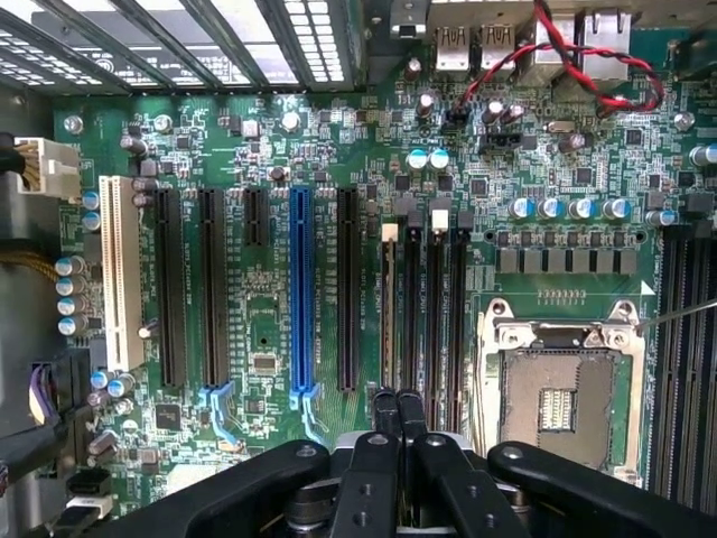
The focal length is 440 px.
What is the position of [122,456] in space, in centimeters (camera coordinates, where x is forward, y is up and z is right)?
(21.3, -8.9, -11.5)

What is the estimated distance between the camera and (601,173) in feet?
0.633

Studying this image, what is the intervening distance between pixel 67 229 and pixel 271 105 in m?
0.111

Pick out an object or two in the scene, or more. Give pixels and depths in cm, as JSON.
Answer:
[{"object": "thin brownish strip", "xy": [389, 308], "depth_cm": 20.0}, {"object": "empty processor socket", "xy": [558, 393], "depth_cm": 20.1}]

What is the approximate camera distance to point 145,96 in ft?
0.649

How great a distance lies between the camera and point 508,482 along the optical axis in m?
0.099

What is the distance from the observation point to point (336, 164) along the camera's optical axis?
7.78 inches

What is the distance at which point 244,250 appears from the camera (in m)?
0.203

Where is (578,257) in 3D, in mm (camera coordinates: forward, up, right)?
(190, 7, 95)

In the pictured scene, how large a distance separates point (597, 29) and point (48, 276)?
25.1 cm

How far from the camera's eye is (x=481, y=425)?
20.3 centimetres

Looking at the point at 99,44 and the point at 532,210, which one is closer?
the point at 99,44

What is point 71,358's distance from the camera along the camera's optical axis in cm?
19.7

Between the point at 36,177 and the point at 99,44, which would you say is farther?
the point at 36,177

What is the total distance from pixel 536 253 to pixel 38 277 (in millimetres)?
223

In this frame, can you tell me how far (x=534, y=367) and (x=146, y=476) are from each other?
7.60 inches

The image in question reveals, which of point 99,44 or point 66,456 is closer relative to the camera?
point 99,44

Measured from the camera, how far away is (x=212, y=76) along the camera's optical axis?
18.1 centimetres
